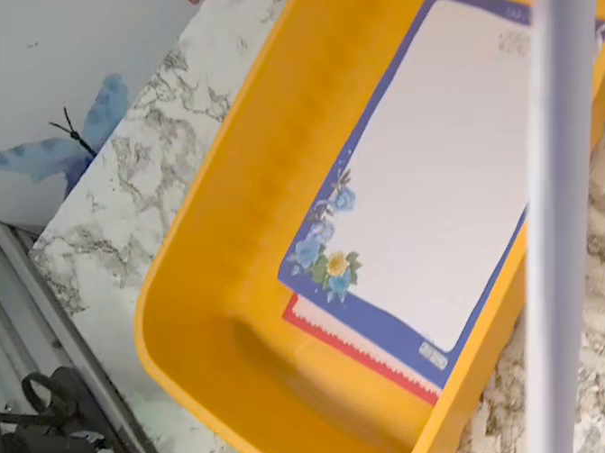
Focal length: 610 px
range to the spot at pixel 487,222 - 38.2 centimetres
camera range to the spot at pixel 392,345 - 39.7 centimetres
the spot at pixel 323,3 range from camera - 46.6 centimetres
real distance the spot at pixel 181,429 to the spot at pixel 392,345 - 19.3 centimetres
closer: the spot at pixel 181,429 or the spot at pixel 2,298 - the spot at pixel 181,429
